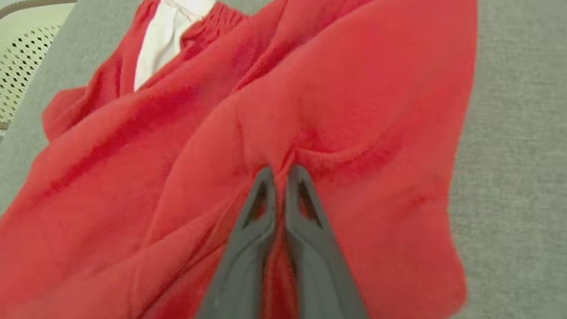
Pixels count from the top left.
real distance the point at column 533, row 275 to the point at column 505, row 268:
9 mm
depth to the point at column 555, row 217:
110 mm
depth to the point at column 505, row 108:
127 mm
